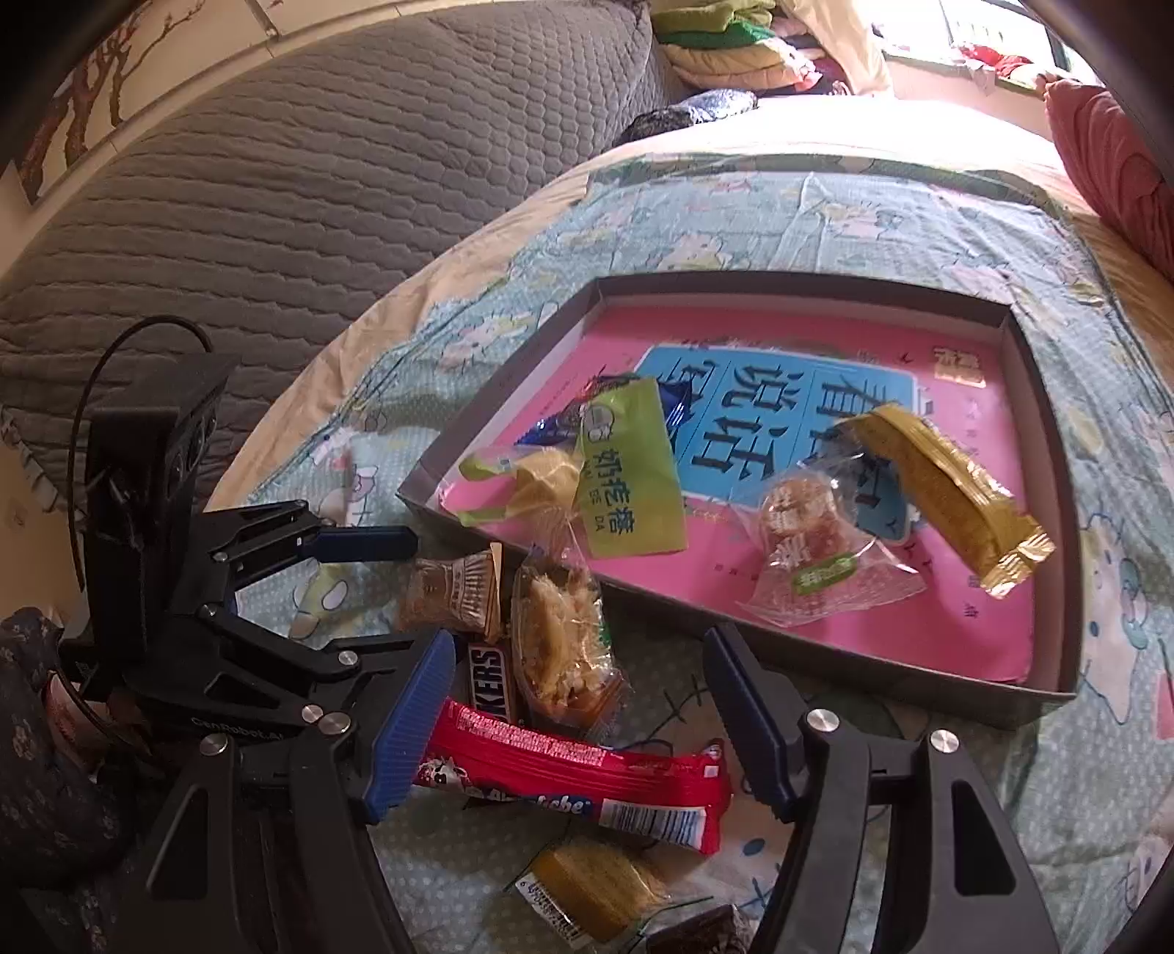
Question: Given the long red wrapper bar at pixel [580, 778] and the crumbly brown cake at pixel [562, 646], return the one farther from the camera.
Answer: The crumbly brown cake.

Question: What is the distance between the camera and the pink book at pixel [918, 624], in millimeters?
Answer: Looks like 121 mm.

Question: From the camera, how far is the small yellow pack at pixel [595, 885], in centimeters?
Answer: It's roughly 10 cm from the lens.

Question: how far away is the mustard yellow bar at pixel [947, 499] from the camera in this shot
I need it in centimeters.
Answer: 11 cm.

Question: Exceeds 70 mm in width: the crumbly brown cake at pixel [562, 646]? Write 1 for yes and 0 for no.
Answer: 0

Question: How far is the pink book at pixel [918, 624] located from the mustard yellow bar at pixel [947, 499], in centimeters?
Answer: About 4 cm.

